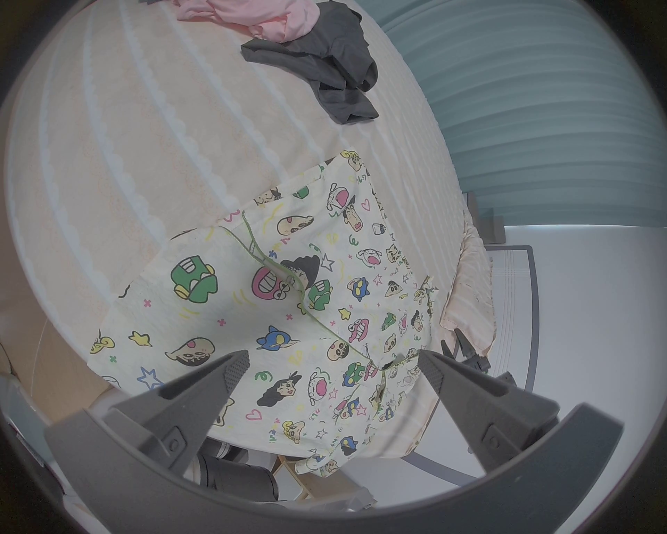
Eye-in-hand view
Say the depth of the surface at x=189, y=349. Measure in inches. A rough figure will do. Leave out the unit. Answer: 6
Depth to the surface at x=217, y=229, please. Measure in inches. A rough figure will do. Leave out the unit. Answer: 6
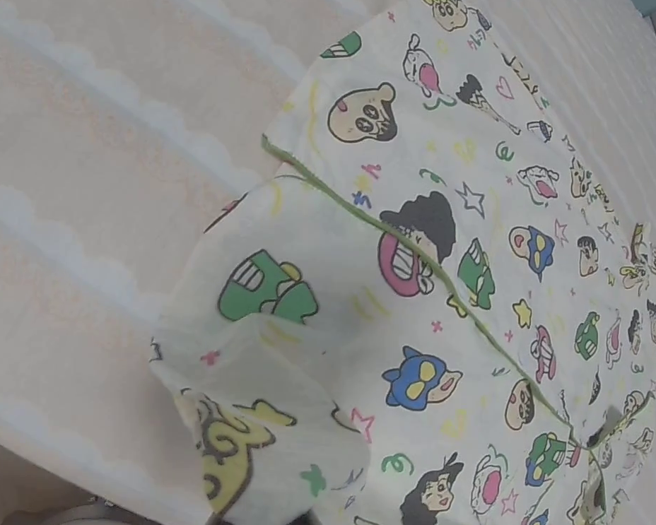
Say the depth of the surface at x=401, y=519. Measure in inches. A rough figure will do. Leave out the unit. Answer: 8
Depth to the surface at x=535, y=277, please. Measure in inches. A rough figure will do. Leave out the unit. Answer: 11
